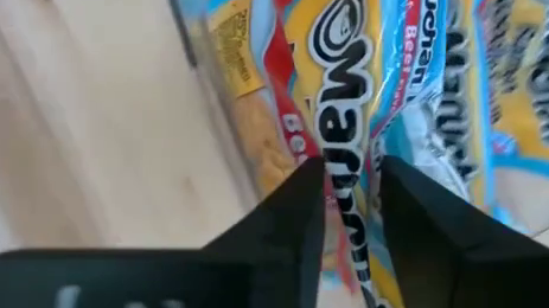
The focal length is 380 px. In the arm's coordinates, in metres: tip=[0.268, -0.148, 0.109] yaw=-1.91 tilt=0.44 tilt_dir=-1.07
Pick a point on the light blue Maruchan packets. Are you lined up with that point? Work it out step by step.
Light blue Maruchan packets: pixel (384, 70)
Where the gripper would land: (355, 172)
Gap right in the image ≈ 0.000 m
Gap up in the image ≈ 0.028 m
Image right, in the arm's axes = (cos(yaw), sin(yaw)) = (cos(-1.91), sin(-1.91)) = (-0.333, -0.943)
Image up, in the arm's axes = (-sin(yaw), cos(yaw)) = (0.943, -0.333)
Move = gap right × image right + gap up × image up = 0.000 × (-0.333, -0.943) + 0.028 × (0.943, -0.333) = (0.026, -0.009) m
Goal = tip + move = (0.268, -0.148) + (0.026, -0.009) = (0.294, -0.157) m
Distance to move = √(0.026² + (-0.009)²) = 0.028 m
Lined up (within 0.02 m)? 0.028 ≥ 0.02, so no
